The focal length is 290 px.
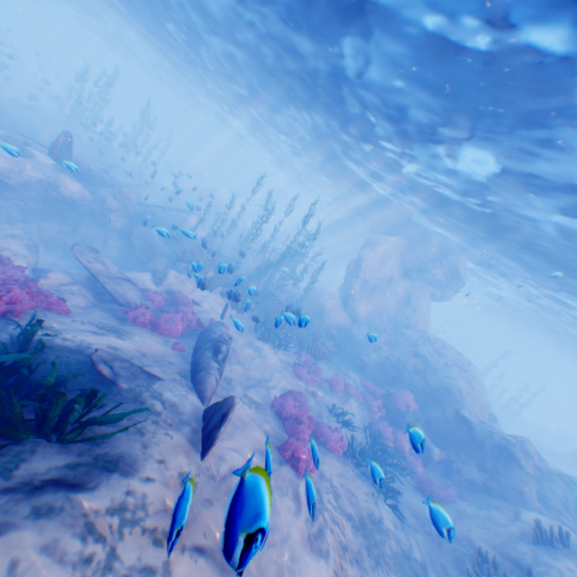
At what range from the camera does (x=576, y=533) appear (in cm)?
1169

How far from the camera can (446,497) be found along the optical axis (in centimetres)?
1227

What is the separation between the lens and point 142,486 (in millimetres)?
3555

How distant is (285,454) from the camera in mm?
7957

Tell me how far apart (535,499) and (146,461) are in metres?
17.0

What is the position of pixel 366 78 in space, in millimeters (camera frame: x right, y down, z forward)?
(3147, -8458, 11641)

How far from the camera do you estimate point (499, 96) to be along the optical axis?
844 centimetres

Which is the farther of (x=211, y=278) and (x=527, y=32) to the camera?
(x=211, y=278)

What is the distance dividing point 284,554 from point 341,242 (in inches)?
1500

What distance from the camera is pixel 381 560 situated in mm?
7543

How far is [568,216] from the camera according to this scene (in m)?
11.5

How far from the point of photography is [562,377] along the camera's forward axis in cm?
6800

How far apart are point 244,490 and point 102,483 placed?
230cm

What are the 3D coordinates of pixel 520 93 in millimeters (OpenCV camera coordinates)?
(6371, -5357, 7918)

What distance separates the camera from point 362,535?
787 centimetres

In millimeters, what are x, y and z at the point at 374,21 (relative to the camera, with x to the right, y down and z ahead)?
(2628, -8158, 8805)

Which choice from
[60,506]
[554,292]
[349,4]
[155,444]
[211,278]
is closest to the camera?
[60,506]

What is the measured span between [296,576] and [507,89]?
41.1 ft

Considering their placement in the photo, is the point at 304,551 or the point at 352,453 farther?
the point at 352,453

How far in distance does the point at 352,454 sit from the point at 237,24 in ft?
66.8

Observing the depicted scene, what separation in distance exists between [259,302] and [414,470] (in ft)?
40.3

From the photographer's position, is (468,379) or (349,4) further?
(468,379)

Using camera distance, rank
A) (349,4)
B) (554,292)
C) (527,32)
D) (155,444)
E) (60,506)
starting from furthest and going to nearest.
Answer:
(554,292) → (349,4) → (527,32) → (155,444) → (60,506)
